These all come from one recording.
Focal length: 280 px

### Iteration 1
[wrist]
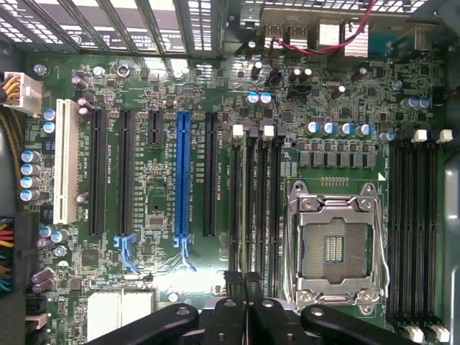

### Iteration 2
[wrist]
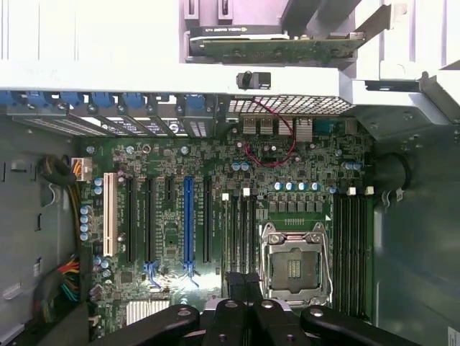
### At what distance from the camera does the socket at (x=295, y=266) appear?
31.4 cm

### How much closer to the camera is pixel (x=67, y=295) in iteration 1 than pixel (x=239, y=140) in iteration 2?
10.6 cm

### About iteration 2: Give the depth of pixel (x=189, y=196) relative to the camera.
30.3 cm

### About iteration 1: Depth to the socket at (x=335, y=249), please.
21.8 cm

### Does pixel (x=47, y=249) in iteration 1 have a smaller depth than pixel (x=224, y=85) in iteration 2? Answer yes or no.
No

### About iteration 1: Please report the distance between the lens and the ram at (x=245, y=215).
21.4 cm

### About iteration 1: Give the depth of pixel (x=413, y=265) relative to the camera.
22.2 cm

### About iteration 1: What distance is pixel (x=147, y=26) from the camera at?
17.1 cm

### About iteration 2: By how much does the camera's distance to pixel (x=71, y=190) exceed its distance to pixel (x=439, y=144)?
6.5 cm

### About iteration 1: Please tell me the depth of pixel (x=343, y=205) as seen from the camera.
21.5 cm

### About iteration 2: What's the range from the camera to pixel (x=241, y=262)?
31.2 cm

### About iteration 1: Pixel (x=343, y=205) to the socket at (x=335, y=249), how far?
3.5 cm

